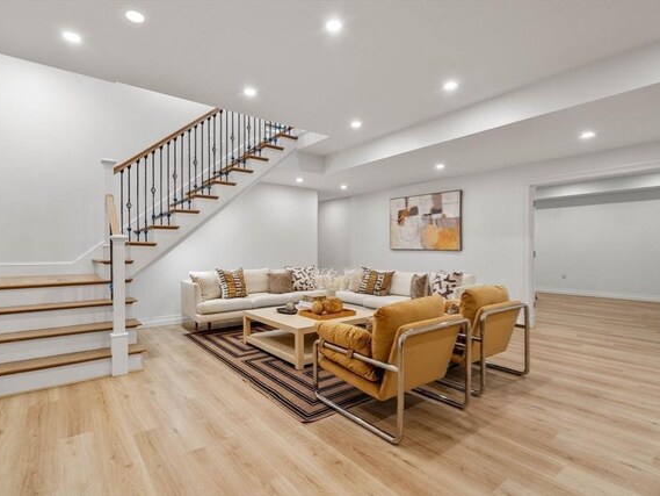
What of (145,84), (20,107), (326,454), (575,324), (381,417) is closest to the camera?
(326,454)

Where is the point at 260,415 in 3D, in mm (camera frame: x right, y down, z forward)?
(-531, 1267, 2582)

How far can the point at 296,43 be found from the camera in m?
2.72

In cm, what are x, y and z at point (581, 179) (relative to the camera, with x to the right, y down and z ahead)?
(360, -98, 508)

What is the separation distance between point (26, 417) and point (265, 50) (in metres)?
3.39

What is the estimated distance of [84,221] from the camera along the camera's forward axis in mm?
4847

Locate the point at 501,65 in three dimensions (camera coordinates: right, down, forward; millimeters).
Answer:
(1522, -1620, 3119)

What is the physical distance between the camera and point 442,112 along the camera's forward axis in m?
4.17

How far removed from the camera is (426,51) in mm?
2863

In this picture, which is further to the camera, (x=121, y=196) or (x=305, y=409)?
(x=121, y=196)

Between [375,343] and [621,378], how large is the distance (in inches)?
113

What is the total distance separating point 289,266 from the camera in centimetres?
723

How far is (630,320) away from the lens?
6.14 metres

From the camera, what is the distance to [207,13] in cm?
234

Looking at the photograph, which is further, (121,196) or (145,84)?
(121,196)

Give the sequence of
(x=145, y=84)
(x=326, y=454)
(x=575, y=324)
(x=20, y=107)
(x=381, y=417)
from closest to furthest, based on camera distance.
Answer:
(x=326, y=454), (x=381, y=417), (x=145, y=84), (x=20, y=107), (x=575, y=324)

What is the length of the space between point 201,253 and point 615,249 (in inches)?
372

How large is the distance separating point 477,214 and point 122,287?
5.50 meters

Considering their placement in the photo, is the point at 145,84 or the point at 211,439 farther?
the point at 145,84

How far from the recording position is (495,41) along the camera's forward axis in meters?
2.74

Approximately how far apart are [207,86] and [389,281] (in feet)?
13.2

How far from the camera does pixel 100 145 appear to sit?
16.3 feet

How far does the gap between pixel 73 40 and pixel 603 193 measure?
1040cm
